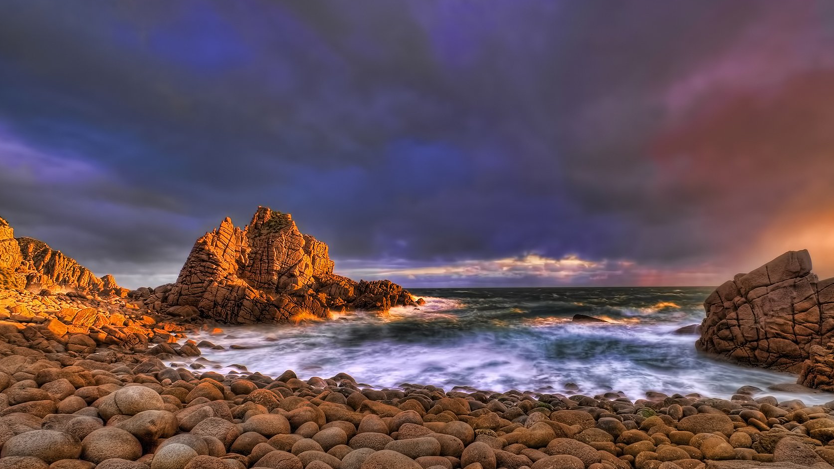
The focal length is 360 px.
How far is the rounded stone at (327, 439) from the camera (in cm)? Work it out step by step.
Edges: (317, 442), (345, 432)
True span: about 33.3 cm
Span in the image = sqrt((345 - 317)^2 + (442 - 432)^2) = 30 px
Depth = focal length * true span / span in the image = 360 * 33.3 / 30 = 399.6 cm
